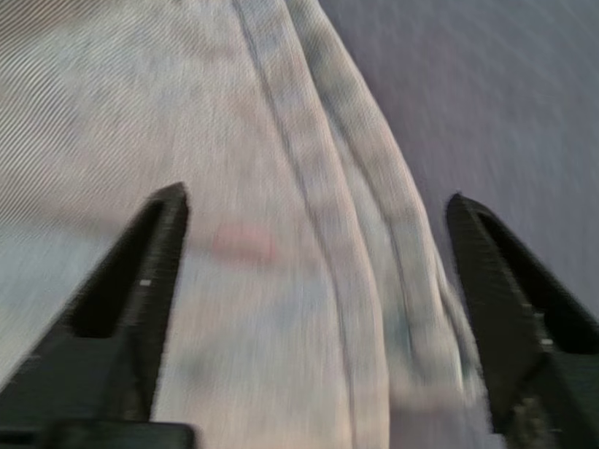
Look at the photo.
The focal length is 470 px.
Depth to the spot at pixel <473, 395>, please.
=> 159 mm
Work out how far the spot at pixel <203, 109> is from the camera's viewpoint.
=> 150 mm
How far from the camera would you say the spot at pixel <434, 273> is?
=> 152 mm
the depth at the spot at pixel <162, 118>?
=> 151 mm
